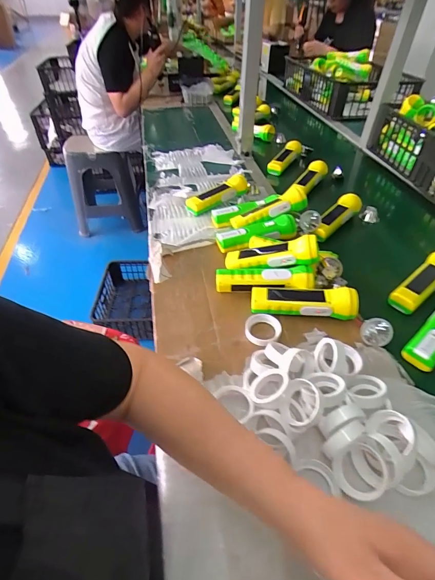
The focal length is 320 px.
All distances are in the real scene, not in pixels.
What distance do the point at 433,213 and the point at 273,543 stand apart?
2.414ft

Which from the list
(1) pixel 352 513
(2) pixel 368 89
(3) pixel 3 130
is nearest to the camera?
(1) pixel 352 513

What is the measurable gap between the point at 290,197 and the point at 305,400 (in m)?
0.398

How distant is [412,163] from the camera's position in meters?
0.753

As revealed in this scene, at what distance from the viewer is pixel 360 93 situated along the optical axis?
3.123 ft

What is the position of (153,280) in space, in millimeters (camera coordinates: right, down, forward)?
(-112, -17, 561)

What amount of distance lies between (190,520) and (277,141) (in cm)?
90.4

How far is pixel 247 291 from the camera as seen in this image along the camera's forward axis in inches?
21.73

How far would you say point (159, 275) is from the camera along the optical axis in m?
0.559

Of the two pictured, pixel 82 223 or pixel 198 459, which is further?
pixel 82 223

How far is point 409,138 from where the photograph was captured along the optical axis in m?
0.732

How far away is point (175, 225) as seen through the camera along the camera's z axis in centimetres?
68.0

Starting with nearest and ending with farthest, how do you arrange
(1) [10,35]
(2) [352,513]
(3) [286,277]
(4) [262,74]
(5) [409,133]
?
(2) [352,513]
(3) [286,277]
(5) [409,133]
(4) [262,74]
(1) [10,35]

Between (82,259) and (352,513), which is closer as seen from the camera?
(352,513)

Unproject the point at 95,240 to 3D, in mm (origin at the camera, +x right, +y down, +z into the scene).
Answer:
(-604, -242, 1582)

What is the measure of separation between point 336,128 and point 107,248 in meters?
1.148

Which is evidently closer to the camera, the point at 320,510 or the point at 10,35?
the point at 320,510

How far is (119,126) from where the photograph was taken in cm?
110.7

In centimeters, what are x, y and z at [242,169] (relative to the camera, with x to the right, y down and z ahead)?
(6.1, -29.3, 77.6)

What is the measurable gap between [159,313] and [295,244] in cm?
25.2

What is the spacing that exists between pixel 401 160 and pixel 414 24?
0.287m

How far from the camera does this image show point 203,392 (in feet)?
1.063

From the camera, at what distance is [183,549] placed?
0.312 m
